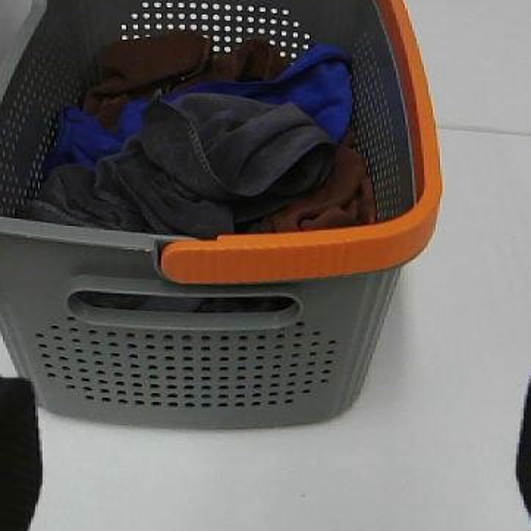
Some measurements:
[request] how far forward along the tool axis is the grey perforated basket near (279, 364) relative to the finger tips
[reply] 26.3 cm
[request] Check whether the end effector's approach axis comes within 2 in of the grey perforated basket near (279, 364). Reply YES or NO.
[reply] NO
